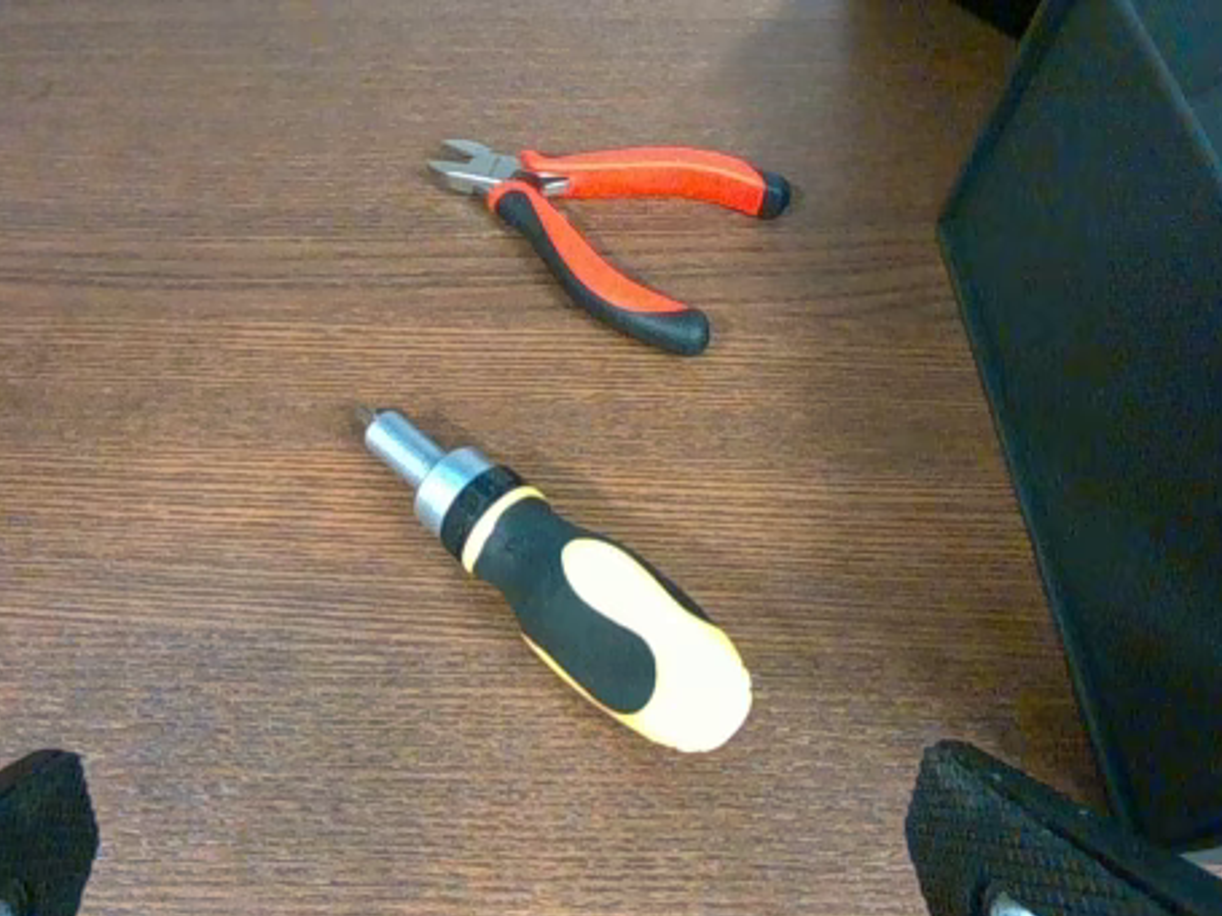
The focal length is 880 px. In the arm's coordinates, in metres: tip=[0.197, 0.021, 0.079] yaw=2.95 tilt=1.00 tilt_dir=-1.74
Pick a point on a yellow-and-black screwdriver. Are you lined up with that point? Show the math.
Yellow-and-black screwdriver: pixel (621, 632)
Where the gripper would land if lowered vertically: (517, 895)
Gap right in the image ≈ 0.021 m
Gap up in the image ≈ 0.045 m
Image right, in the arm's axes = (cos(yaw), sin(yaw)) = (cos(2.95), sin(2.95)) = (-0.982, 0.190)
Image up, in the arm's axes = (-sin(yaw), cos(yaw)) = (-0.190, -0.982)
Move = gap right · image right + gap up · image up = 0.021 · (-0.982, 0.190) + 0.045 · (-0.190, -0.982) = (-0.029, -0.040) m
Target = tip + move = (0.197, 0.021) + (-0.029, -0.040) = (0.168, -0.019) m
Length of the move = √((-0.029)² + (-0.040)²) = 0.049 m
Lined up (within 0.02 m)? 0.049 ≥ 0.02, so no
